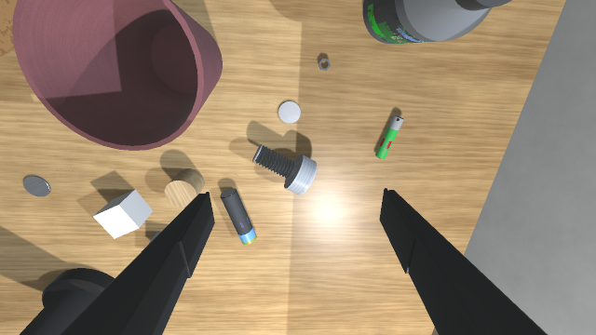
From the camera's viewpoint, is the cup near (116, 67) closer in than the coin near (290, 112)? yes
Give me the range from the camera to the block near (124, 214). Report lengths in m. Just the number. 0.256
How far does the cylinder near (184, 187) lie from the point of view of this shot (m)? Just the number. 0.251
